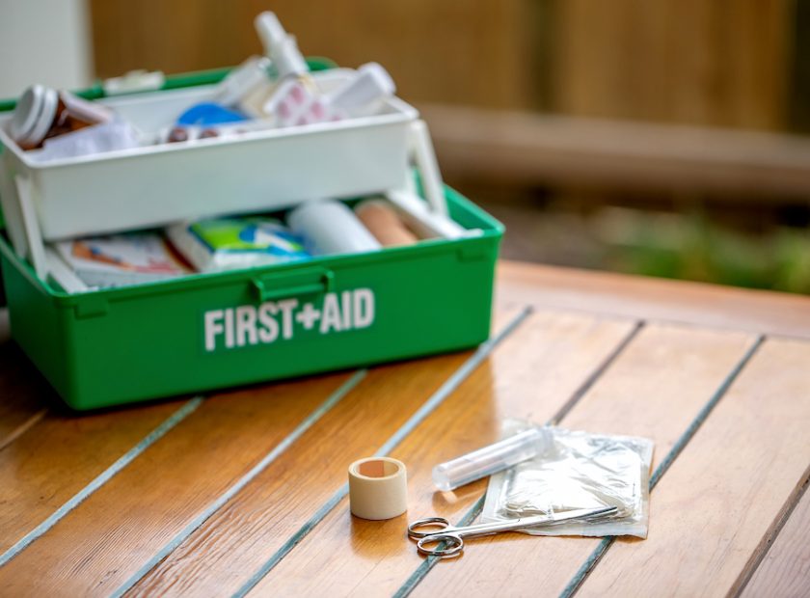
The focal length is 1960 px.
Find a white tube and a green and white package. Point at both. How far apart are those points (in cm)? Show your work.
White tube: at (490, 459), depth ≈ 119.6 cm
Green and white package: at (235, 243), depth ≈ 130.9 cm
Gap in the image plane ≈ 21.4 cm
Depth gap = 130.9 − 119.6 = 11.3 cm
Distance = √(gap in the image plane² + depth gap²) = √(21.4² + 11.3²) = 24.2 cm
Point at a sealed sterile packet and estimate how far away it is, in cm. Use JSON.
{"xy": [576, 482], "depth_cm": 117.6}
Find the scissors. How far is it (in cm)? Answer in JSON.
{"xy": [458, 535], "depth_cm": 112.3}
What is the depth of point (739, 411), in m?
1.272
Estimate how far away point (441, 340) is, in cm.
135.0
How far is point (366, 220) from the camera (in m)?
1.375
